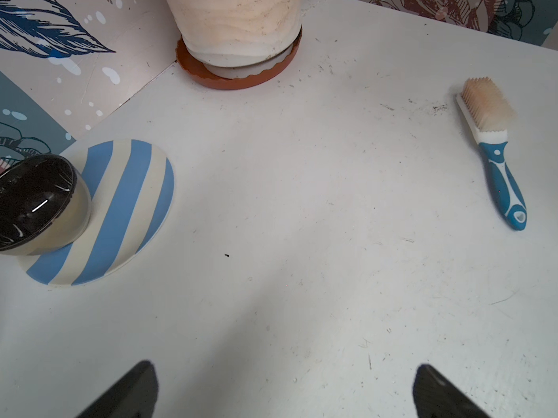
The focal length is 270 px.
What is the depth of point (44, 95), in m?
0.402
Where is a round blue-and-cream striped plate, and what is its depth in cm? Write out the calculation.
Position in the image: (126, 170)
Opposite edges: (72, 285), (132, 139)
Size in the image = sqrt((132 - 72)^2 + (285 - 139)^2) = 158 px
Real size: about 19.8 cm
Depth = focal length * real size / size in the image = 270 * 19.8 / 158 = 33.8 cm
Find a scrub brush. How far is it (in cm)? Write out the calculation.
Position in the image: (485, 107)
Opposite edges: (475, 78), (527, 217)
Size in the image = sqrt((527 - 475)^2 + (217 - 78)^2) = 148 px
Real size: about 17.7 cm
Depth = focal length * real size / size in the image = 270 * 17.7 / 148 = 32.3 cm
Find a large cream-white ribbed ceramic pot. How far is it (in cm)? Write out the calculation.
Position in the image: (240, 28)
Opposite edges: (179, 29), (299, 29)
Size in the image = 299 - 179 = 120 px
Real size: about 18.1 cm
Depth = focal length * real size / size in the image = 270 * 18.1 / 120 = 40.7 cm
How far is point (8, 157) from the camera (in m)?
0.395
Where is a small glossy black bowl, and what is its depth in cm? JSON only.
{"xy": [31, 211], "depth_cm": 31.2}
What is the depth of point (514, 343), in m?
0.229
